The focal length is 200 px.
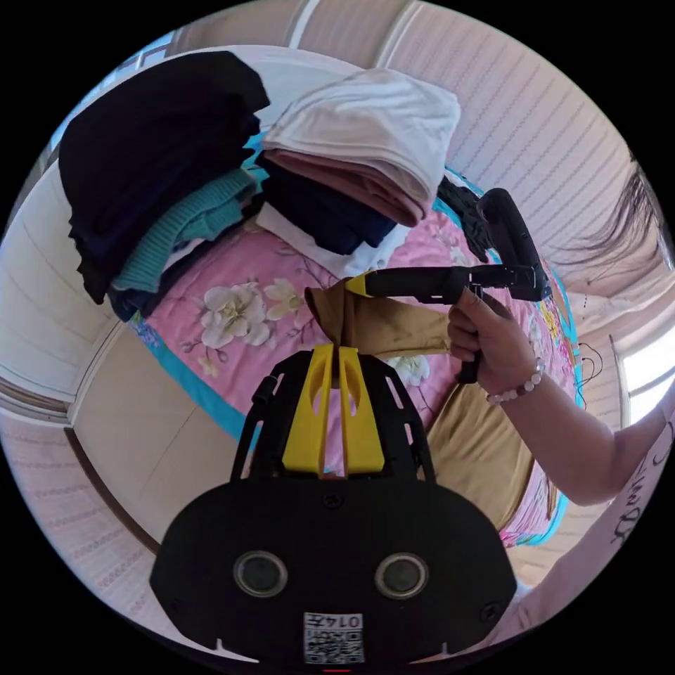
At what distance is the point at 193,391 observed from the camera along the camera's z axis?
0.286 meters

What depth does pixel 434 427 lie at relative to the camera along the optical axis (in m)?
0.306

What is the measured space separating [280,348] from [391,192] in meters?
0.259

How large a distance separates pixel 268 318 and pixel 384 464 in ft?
0.898

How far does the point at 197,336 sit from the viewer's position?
26.6 centimetres

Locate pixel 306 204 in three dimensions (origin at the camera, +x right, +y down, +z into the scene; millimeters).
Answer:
(-48, -205, 248)

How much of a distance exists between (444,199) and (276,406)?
0.957 metres

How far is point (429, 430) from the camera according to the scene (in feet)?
0.995

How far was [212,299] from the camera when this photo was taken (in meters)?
0.282

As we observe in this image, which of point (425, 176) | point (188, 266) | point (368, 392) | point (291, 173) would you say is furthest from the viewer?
point (188, 266)

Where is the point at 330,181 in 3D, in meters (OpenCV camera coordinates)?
(-0.011, -0.218, 0.211)

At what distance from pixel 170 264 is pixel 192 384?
20.6cm

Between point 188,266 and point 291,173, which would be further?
point 188,266

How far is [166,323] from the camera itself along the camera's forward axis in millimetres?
258

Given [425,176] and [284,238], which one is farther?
[284,238]

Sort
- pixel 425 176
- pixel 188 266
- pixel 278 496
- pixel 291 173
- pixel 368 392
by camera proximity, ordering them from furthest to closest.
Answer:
pixel 188 266
pixel 291 173
pixel 425 176
pixel 368 392
pixel 278 496

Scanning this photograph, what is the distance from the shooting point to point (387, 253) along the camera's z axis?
35.0 centimetres

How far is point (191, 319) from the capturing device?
10.56 inches

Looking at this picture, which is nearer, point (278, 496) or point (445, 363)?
point (278, 496)

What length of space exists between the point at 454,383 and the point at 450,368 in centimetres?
3.2

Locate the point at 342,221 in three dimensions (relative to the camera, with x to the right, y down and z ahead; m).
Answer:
(0.005, -0.175, 0.252)

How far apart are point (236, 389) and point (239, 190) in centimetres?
30.7

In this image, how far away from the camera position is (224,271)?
0.298 m
